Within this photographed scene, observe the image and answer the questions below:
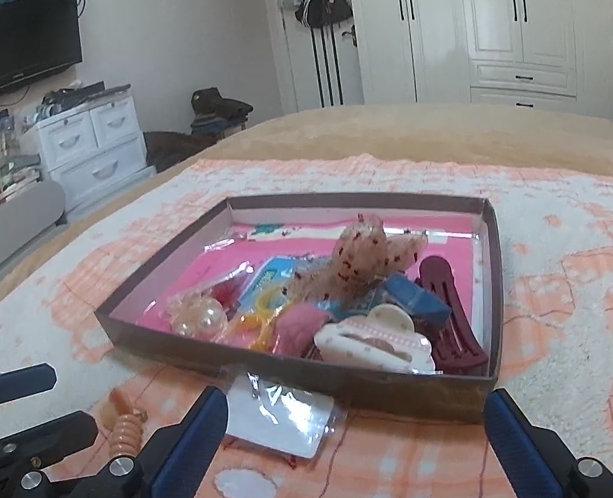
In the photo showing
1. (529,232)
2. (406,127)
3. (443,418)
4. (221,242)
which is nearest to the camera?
(443,418)

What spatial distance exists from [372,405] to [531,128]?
1003mm

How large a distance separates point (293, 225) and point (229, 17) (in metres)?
2.880

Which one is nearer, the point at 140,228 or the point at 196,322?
the point at 196,322

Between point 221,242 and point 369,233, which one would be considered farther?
point 221,242

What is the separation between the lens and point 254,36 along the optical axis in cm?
282.3

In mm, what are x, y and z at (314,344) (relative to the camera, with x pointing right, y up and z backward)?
(4, -57, -208)

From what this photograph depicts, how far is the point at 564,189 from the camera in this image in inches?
15.90

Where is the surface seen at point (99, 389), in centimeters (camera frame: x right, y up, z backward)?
(-16.2, -9.9, -22.6)

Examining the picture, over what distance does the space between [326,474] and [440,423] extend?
0.066m

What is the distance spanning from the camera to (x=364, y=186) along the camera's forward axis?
48.0cm

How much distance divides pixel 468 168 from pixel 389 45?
221.3cm

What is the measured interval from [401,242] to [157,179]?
2.550 ft

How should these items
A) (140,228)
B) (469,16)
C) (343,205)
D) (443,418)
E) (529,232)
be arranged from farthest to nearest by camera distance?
1. (469,16)
2. (140,228)
3. (343,205)
4. (529,232)
5. (443,418)

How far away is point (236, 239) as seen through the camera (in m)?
0.406

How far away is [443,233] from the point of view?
331mm

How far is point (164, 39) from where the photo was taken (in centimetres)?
195.9

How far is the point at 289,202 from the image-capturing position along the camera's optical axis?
15.80 inches

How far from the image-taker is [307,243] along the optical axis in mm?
362

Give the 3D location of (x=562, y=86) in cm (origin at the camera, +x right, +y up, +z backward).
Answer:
(167.2, 120.5, -180.8)

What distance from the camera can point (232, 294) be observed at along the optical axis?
30.2cm

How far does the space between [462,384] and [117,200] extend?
80.3cm

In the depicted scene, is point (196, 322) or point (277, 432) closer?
point (277, 432)
